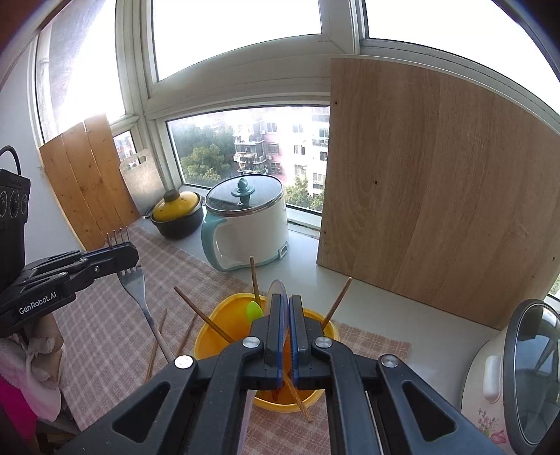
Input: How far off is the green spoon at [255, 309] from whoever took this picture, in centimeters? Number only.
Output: 22.1
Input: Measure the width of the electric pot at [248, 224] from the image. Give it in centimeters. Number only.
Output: 17.7
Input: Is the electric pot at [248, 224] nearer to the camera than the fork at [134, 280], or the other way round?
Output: fork
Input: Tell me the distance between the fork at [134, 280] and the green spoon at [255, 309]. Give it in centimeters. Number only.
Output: 12.6
